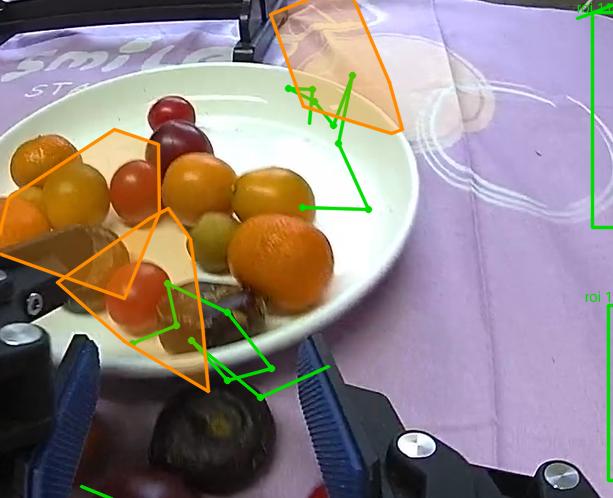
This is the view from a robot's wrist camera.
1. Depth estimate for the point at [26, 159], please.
25.1 cm.
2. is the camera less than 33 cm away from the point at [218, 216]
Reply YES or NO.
YES.
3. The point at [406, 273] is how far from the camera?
24.6 cm.
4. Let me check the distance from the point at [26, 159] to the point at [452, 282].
23.6 cm.
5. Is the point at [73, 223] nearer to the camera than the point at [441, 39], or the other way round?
The point at [73, 223].
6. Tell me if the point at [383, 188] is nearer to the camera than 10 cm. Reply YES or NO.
NO.
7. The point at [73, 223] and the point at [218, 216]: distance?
7.5 cm.
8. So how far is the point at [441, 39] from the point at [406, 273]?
26.3 cm.
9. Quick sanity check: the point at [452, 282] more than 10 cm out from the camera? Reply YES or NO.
YES.
